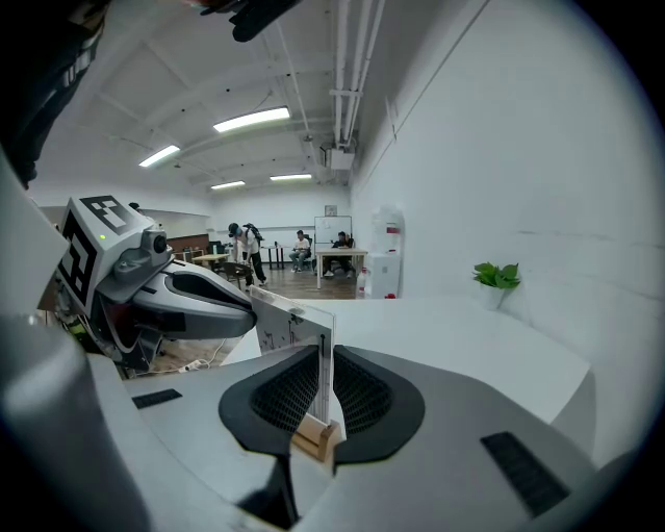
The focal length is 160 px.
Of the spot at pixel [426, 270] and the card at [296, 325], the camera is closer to the card at [296, 325].
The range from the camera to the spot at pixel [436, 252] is 0.88 m.
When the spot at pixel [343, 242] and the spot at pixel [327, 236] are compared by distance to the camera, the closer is the spot at pixel [343, 242].
